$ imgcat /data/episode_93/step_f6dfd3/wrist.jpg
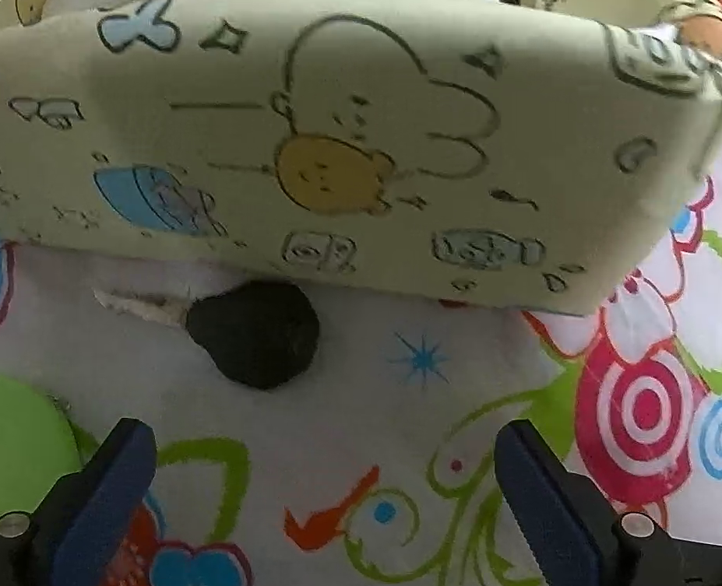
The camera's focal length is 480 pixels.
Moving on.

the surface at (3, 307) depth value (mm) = 137
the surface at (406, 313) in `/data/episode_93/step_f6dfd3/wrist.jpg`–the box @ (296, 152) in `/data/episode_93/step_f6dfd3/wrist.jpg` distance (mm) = 74
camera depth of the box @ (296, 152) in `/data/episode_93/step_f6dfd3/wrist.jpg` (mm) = 71
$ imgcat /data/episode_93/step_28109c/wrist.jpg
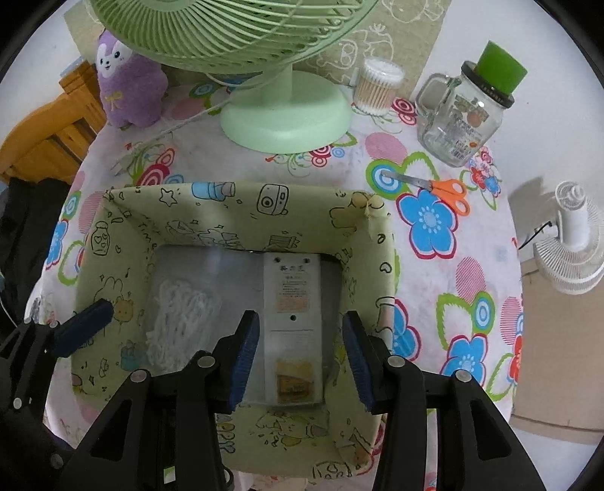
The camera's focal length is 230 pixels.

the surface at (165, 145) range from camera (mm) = 244
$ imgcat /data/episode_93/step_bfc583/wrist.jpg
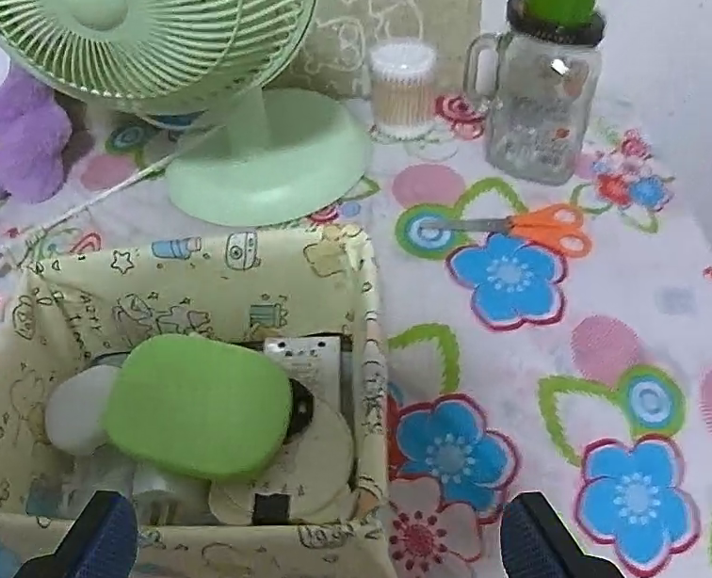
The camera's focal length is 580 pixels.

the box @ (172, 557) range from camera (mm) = 201
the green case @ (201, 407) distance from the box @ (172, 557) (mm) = 80
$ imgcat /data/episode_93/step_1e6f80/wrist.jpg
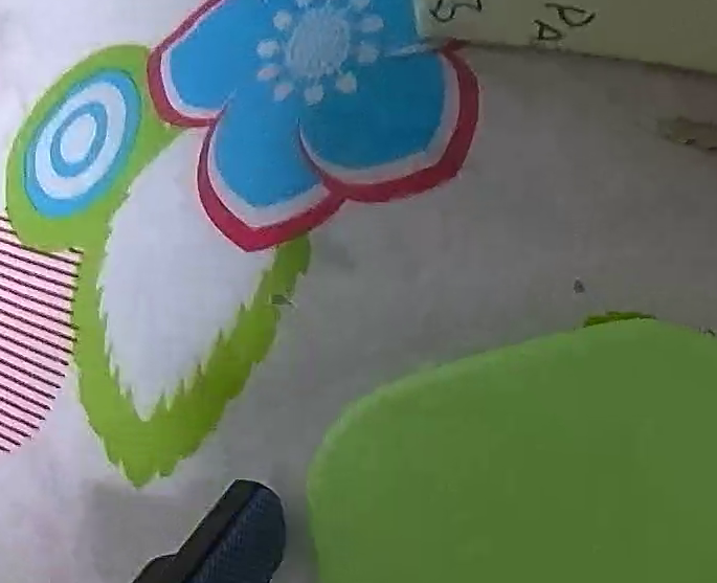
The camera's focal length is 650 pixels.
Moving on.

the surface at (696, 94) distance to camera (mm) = 120
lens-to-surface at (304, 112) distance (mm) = 138
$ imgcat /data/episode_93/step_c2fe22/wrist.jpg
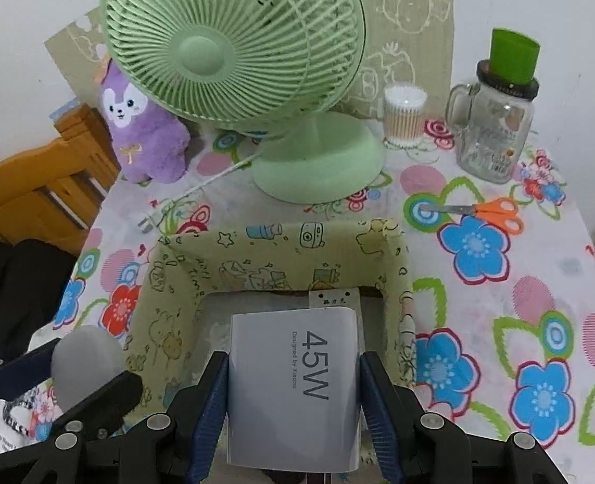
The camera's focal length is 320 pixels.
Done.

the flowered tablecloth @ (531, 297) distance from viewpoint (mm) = 252
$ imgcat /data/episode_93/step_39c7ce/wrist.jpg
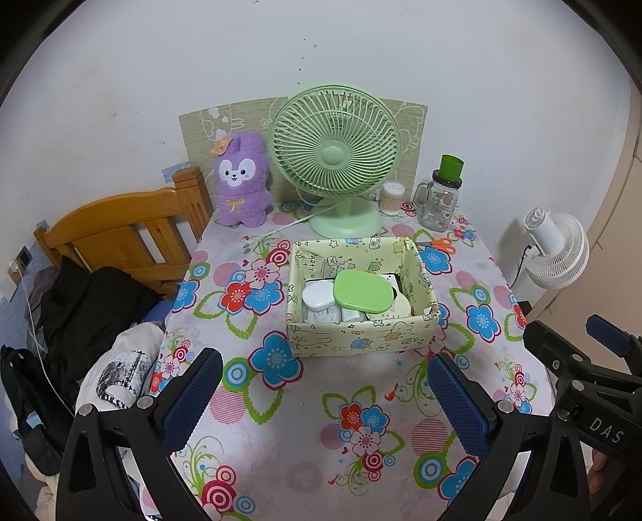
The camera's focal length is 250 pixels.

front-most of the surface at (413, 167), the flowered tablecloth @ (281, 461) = flowered tablecloth @ (281, 461)
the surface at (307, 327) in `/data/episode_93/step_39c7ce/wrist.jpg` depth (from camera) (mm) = 284
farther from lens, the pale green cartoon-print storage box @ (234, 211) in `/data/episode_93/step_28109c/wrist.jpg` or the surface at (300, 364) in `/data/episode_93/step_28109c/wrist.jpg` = surface at (300, 364) in `/data/episode_93/step_28109c/wrist.jpg`
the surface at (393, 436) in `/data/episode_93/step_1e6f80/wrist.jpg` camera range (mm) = 110
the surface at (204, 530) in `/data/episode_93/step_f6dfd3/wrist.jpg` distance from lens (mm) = 116
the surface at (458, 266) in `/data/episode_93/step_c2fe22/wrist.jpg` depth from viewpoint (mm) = 289
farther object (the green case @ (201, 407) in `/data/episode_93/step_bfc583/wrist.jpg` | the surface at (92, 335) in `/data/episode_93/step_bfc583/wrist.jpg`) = surface at (92, 335) in `/data/episode_93/step_bfc583/wrist.jpg`
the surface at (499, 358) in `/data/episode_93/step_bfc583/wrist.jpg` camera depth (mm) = 345
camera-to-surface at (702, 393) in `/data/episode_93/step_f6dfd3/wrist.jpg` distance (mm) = 128
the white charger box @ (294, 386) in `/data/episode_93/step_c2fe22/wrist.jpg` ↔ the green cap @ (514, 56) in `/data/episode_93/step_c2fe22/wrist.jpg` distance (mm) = 332
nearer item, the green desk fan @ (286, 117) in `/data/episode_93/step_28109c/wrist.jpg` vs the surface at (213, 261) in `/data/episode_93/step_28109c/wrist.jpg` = surface at (213, 261) in `/data/episode_93/step_28109c/wrist.jpg`
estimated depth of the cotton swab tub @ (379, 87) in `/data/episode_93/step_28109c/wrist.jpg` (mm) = 222
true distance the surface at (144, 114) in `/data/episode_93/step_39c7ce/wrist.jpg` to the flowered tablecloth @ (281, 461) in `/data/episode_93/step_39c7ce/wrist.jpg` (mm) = 769
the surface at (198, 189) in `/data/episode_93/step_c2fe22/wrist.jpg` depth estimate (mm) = 425
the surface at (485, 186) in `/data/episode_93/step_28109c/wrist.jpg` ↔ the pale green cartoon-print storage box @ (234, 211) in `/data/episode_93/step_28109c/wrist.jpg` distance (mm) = 342
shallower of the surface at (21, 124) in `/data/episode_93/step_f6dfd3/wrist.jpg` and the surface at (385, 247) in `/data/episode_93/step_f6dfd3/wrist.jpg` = surface at (21, 124) in `/data/episode_93/step_f6dfd3/wrist.jpg`
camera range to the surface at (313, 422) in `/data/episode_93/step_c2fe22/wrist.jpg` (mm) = 88
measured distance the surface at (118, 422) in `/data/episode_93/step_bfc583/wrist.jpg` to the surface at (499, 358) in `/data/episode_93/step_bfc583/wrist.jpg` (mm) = 222
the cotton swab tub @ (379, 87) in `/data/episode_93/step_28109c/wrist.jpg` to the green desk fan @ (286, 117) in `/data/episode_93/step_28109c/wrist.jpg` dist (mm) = 127
